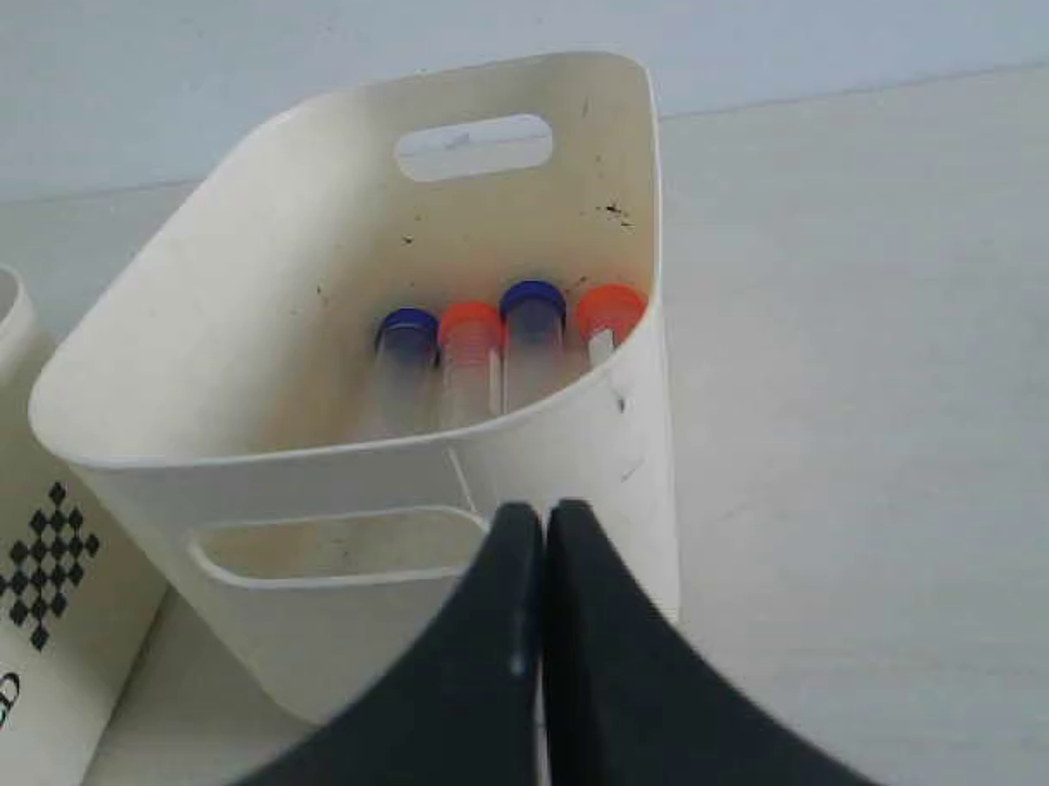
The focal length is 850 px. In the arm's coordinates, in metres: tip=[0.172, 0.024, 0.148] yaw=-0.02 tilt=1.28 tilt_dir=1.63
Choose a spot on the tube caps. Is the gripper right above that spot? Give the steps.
Tube caps: pixel (468, 324)
Where the gripper would land: below the image
Offset right in the image ≈ -0.074 m
Offset up in the image ≈ 0.271 m
Image right, in the arm's axes = (cos(yaw), sin(yaw)) = (cos(-0.02), sin(-0.02)) = (1.000, -0.020)
Image up, in the arm's axes = (-sin(yaw), cos(yaw)) = (0.020, 1.000)
Move = offset right × image right + offset up × image up = -0.074 × (1.000, -0.020) + 0.271 × (0.020, 1.000) = (-0.069, 0.272) m
Target = tip + move = (0.172, 0.024) + (-0.069, 0.272) = (0.103, 0.296) m
Length of the move = √((-0.069)² + 0.272²) = 0.281 m
Lined up (within 0.02 m)? 0.281 ≥ 0.02, so no
